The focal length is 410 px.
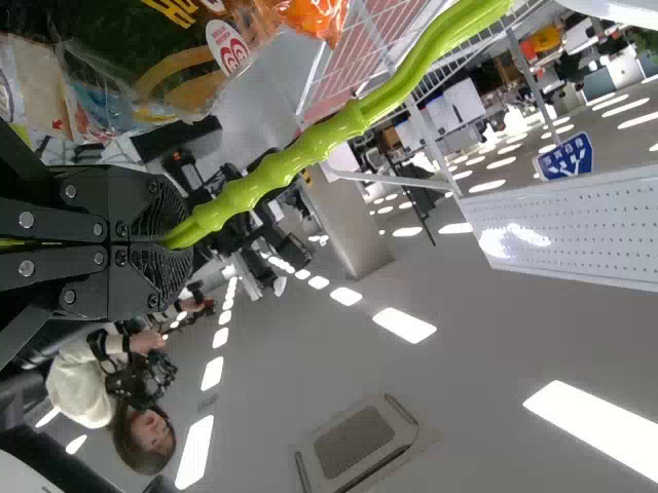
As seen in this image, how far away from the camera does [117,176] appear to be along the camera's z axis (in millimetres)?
151

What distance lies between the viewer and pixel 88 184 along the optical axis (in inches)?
5.50

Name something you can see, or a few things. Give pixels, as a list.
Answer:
- handle (308, 148)
